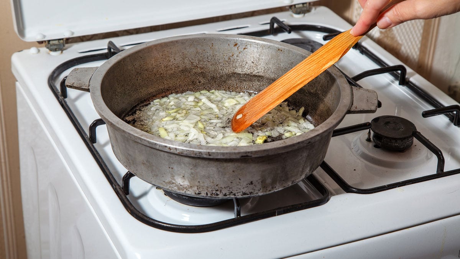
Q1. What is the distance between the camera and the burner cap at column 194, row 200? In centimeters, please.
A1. Roughly 89.5 centimeters

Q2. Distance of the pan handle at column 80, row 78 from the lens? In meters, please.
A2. Roughly 0.914 meters

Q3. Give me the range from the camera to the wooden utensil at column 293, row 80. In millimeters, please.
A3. Roughly 897 millimeters

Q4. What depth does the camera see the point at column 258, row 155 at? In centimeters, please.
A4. Roughly 77.0 centimeters

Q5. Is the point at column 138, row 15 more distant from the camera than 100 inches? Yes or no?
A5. No

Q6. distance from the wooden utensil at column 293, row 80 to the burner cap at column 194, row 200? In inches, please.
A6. Roughly 7.0 inches

